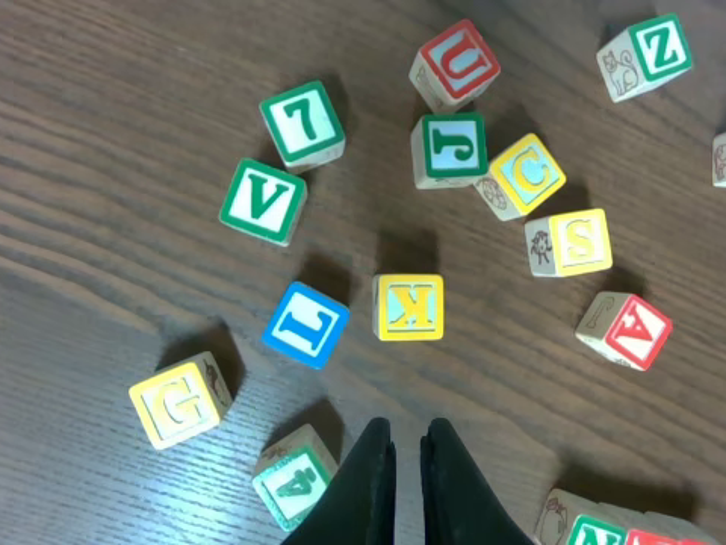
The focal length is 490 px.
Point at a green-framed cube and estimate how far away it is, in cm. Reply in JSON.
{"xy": [260, 211], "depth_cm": 21.5}
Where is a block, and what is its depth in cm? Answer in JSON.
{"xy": [180, 400], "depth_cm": 21.0}
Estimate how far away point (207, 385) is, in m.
0.21
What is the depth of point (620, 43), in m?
0.25
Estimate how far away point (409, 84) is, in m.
0.26
